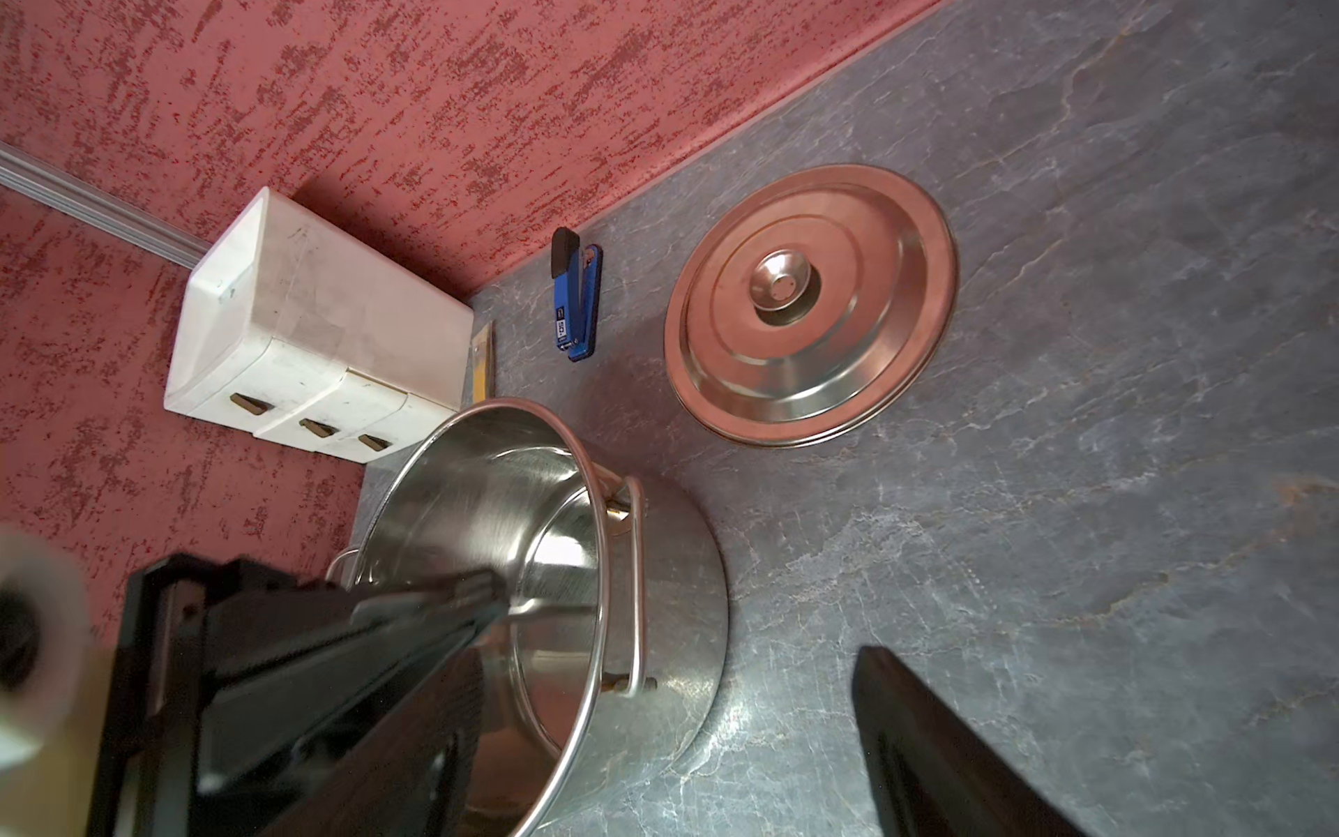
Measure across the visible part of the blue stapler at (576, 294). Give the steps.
Actual span ≈ 15.0 cm
Edge pixels: (576, 234), (576, 360)
Span in pixels = 360 - 234 = 126 px
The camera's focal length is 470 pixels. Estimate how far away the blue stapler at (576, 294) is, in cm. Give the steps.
Distance = focal length * actual span / span in pixels = 470 * 15.0 / 126 = 56.0 cm
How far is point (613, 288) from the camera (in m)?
0.58
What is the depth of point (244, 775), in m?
0.12
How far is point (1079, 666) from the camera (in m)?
0.26
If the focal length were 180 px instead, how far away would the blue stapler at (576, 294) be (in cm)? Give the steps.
Distance = focal length * actual span / span in pixels = 180 * 15.0 / 126 = 21.4 cm
